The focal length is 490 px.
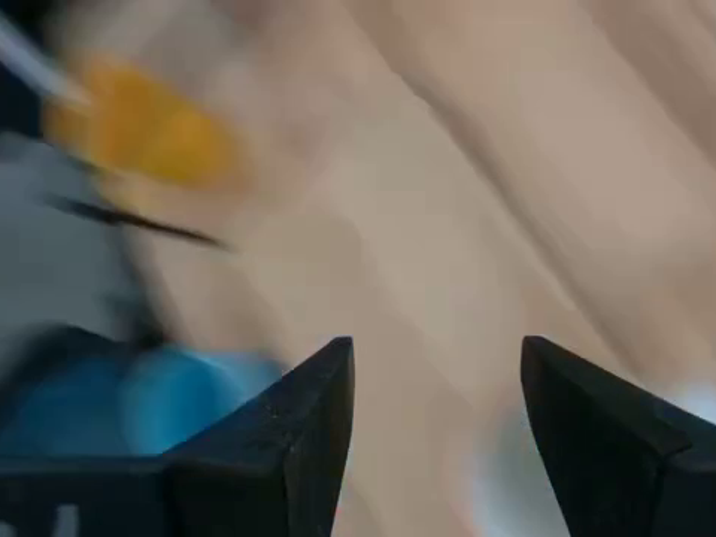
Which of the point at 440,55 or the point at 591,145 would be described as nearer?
the point at 591,145

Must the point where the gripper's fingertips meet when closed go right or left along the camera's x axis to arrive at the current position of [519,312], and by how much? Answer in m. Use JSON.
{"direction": "right", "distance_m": 0.084}

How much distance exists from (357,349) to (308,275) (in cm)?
6.8

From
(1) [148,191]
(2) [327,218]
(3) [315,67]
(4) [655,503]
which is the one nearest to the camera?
(4) [655,503]

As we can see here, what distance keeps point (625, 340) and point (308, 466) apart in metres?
0.296

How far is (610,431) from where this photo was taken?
6.7 centimetres

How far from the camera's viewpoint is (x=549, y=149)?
0.336 meters

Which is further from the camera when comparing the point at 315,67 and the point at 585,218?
the point at 315,67

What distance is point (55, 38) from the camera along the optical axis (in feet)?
1.989

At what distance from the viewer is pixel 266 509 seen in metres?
0.054

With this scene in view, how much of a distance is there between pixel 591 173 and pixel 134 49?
0.499 metres

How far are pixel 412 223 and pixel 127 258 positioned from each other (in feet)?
1.095

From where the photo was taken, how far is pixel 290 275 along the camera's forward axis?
14.66 inches

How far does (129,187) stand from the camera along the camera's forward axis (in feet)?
1.740

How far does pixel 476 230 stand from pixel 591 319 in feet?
0.298

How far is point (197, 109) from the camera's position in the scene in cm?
45.4

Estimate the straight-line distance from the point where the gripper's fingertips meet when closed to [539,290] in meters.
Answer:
0.211

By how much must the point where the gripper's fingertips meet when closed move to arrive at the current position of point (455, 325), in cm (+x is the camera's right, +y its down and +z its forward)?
(4.6, 1.9, 20.6)

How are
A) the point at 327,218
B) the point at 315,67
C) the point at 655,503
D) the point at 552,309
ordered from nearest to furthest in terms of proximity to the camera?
1. the point at 655,503
2. the point at 552,309
3. the point at 327,218
4. the point at 315,67

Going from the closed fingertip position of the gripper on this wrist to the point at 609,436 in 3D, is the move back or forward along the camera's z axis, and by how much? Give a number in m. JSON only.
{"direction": "back", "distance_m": 0.040}

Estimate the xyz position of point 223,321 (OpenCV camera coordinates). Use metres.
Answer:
(-0.123, 0.049, 0.454)

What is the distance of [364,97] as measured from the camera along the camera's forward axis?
1.344 ft

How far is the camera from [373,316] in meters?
0.338

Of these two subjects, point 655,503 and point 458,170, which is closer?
point 655,503

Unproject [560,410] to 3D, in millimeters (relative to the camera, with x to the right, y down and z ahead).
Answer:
(36, 26, 83)

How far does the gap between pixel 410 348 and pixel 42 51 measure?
1.890 feet

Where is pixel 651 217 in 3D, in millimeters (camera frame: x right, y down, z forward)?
(194, -34, 302)
